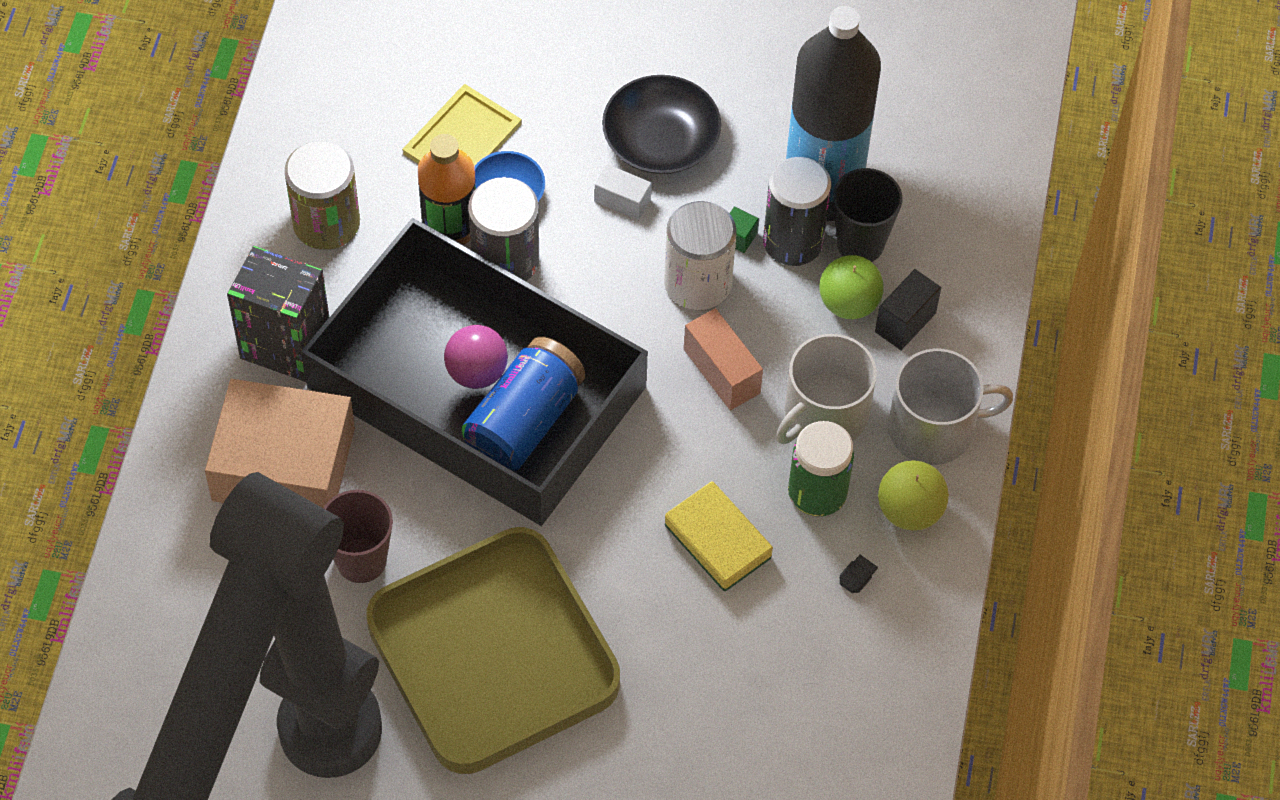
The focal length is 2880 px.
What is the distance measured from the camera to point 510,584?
9.647 ft

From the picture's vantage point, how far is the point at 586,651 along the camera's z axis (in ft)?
9.53

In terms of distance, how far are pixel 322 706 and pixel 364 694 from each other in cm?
6.4

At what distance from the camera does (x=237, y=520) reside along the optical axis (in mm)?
2417

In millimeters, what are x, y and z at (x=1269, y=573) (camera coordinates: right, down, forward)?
(810, 223, 3701)

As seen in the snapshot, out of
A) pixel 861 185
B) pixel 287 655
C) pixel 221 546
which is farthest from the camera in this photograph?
pixel 861 185

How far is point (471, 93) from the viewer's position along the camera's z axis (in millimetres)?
3233

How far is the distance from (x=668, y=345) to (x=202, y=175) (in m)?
1.12

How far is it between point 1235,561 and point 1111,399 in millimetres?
904

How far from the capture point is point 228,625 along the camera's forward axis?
7.899 feet

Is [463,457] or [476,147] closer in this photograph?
[463,457]

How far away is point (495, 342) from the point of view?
2.98 meters

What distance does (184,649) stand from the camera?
114.23 inches

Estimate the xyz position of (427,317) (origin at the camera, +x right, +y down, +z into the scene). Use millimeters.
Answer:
(-229, -89, 3096)

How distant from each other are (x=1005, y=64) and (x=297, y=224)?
32.57 inches

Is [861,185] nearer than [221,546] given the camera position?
No

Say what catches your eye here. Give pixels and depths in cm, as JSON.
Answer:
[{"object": "cup", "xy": [865, 212], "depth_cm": 314.7}, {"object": "box", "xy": [281, 440], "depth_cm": 294.5}]

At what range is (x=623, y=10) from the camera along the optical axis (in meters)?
3.31
